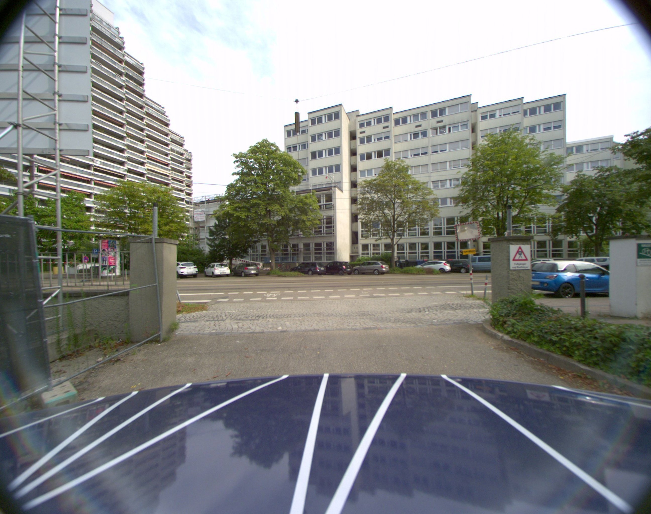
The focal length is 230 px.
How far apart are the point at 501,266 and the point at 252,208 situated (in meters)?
22.6

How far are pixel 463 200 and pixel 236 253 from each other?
30.4 metres

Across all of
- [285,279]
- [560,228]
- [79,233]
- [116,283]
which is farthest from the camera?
[79,233]

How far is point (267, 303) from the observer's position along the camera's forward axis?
32.5ft

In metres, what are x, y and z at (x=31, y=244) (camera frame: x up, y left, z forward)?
(0.16, 3.19, 2.47)

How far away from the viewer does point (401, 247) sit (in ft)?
138

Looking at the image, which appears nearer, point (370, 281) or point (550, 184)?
point (370, 281)

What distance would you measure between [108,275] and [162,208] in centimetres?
2474

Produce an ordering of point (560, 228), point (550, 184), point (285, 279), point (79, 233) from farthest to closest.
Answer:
1. point (79, 233)
2. point (560, 228)
3. point (550, 184)
4. point (285, 279)

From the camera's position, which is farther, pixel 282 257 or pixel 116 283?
pixel 282 257

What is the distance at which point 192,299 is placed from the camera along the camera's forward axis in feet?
36.0

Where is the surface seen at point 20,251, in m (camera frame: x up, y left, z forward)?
(0.08, 3.17, 2.37)

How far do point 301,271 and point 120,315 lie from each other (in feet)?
67.2

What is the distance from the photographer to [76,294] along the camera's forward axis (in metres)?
4.24

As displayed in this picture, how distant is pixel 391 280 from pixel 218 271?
1648 centimetres

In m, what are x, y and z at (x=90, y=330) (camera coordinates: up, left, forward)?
(-1.27, 4.26, 4.12)

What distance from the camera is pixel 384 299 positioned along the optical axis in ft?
32.7

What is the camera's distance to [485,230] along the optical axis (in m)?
30.1

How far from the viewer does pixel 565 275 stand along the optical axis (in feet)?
28.7

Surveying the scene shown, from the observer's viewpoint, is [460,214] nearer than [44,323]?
No

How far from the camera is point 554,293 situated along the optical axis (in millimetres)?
8676

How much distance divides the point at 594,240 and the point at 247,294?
40.4 meters

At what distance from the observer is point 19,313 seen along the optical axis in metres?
2.30
